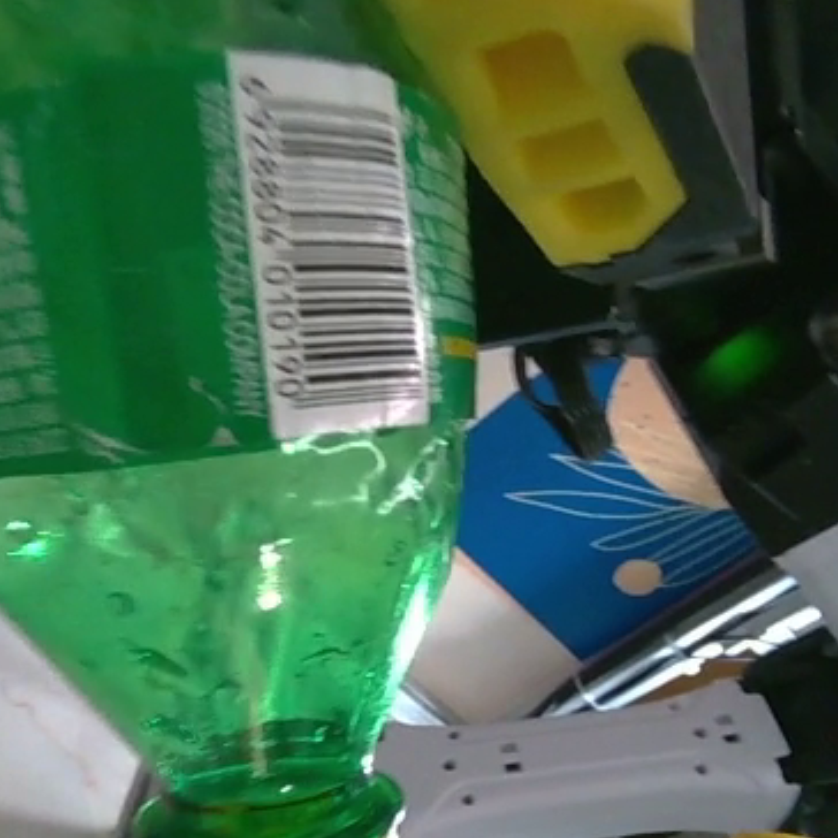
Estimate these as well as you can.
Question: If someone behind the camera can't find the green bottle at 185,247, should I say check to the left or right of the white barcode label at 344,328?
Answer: left

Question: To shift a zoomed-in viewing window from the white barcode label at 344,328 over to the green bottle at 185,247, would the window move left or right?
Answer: left

